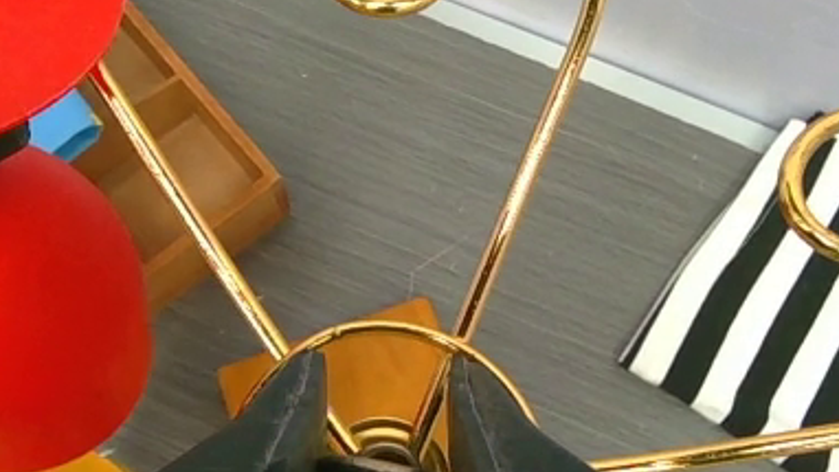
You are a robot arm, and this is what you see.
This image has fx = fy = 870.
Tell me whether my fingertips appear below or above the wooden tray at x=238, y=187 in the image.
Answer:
below
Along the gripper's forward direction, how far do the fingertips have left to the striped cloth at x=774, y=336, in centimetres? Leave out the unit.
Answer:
19.8
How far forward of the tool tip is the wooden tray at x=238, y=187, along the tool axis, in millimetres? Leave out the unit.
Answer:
280
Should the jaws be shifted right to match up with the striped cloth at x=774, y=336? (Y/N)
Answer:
Y
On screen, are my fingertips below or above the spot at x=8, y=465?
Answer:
above
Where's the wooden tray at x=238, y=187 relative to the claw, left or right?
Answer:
left
